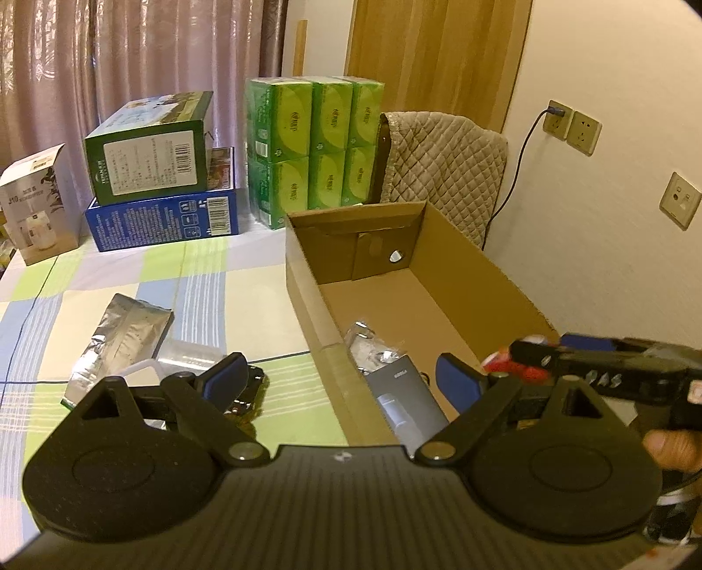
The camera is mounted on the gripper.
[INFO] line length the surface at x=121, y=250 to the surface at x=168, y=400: 55.0 centimetres
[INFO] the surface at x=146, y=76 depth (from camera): 100.8 centimetres
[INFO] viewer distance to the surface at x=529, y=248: 81.9 centimetres
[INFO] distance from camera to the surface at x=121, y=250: 49.5 centimetres
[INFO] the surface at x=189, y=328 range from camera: 40.2 centimetres
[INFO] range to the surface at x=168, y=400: 7.9 centimetres
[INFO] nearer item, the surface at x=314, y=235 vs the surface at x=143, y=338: The surface at x=143, y=338
